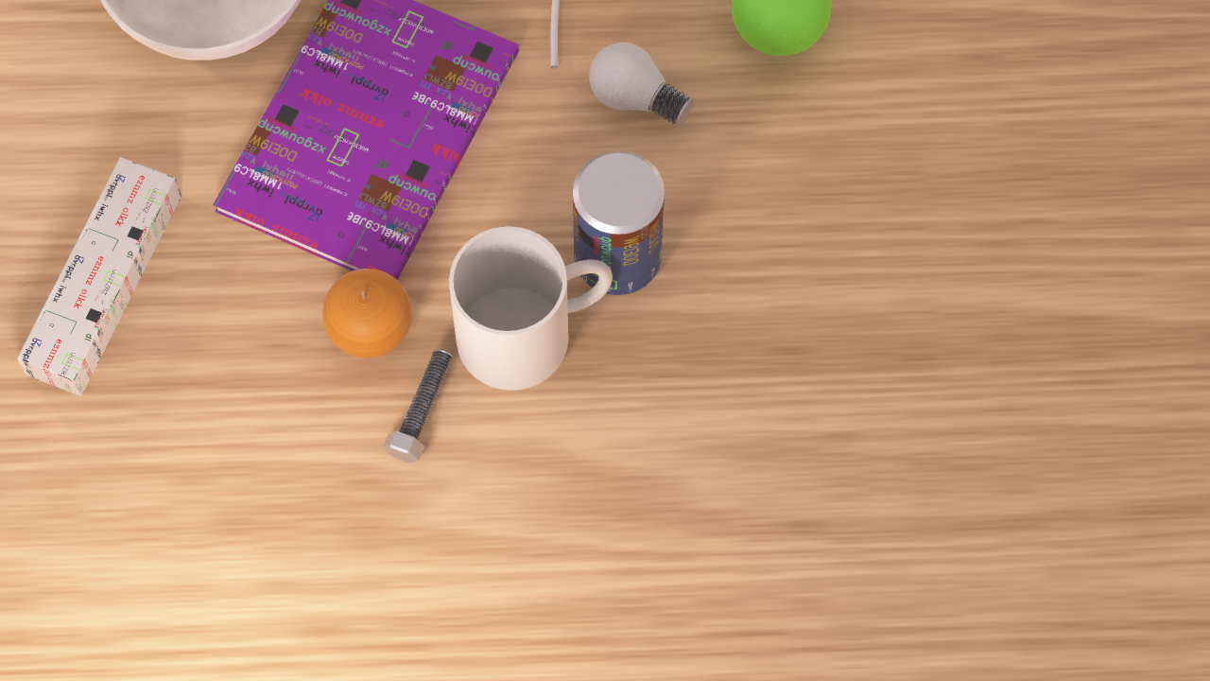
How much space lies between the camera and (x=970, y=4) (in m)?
2.25

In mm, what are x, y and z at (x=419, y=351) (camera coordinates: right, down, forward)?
(-139, 8, 2141)

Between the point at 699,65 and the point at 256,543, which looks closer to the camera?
the point at 256,543

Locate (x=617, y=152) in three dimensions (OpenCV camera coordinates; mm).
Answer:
(9, -135, 2068)

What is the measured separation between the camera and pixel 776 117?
221.4 centimetres

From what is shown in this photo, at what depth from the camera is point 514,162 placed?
7.216ft

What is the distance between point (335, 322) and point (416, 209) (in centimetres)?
12.6

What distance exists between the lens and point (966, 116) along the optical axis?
2.21m

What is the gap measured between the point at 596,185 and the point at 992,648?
0.44 meters

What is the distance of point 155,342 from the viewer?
7.033 feet

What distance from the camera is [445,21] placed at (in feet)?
7.31

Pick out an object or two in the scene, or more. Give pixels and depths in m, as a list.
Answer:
- book (367, 131): 2.194 m
- mug (512, 299): 2.153 m

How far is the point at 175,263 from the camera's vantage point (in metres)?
2.17

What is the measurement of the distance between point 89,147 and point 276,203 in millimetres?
157

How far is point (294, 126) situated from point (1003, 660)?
0.67 metres

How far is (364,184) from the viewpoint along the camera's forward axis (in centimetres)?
217.7
